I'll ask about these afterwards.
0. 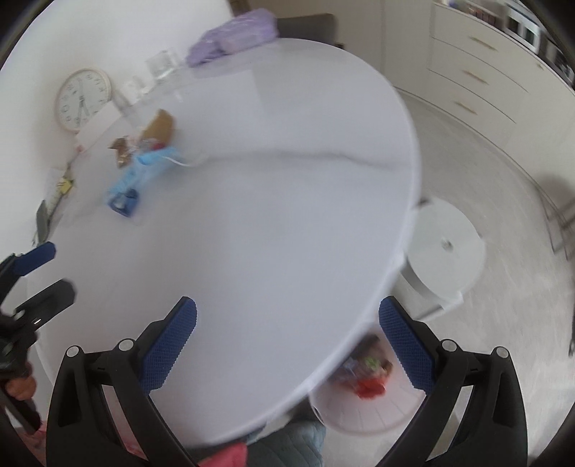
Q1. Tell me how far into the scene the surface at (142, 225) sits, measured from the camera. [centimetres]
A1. 27.7 cm, roughly.

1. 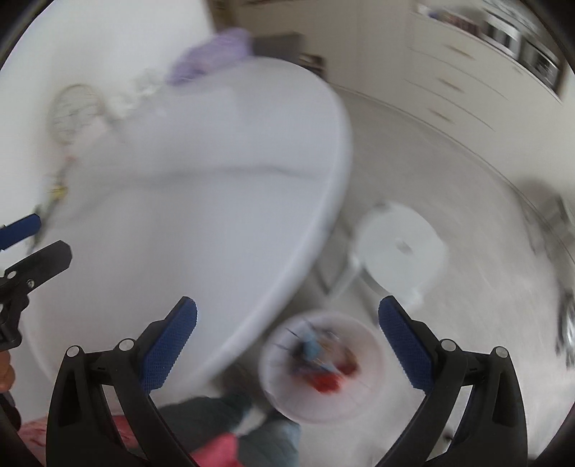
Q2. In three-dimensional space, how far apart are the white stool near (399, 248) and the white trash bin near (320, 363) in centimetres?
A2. ~39.5 cm

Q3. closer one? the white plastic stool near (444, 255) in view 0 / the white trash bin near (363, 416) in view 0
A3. Looks like the white trash bin.

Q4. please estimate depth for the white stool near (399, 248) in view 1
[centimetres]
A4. Looks like 57.9 cm.

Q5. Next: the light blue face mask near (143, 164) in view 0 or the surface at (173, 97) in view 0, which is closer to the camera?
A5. Should be the light blue face mask near (143, 164) in view 0.

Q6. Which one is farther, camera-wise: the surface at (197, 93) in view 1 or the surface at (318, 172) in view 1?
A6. The surface at (197, 93) in view 1 is more distant.

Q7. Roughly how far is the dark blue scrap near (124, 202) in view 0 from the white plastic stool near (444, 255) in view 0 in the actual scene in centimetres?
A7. Approximately 71.3 cm.

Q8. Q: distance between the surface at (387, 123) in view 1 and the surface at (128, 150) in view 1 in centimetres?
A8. I'd say 172.4 cm.

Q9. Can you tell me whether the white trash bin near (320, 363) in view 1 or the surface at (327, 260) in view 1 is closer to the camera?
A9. The white trash bin near (320, 363) in view 1, I think.

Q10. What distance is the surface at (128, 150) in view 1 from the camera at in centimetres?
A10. Close to 46.2 cm.

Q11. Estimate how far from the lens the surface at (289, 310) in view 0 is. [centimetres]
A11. Close to 19.5 cm.

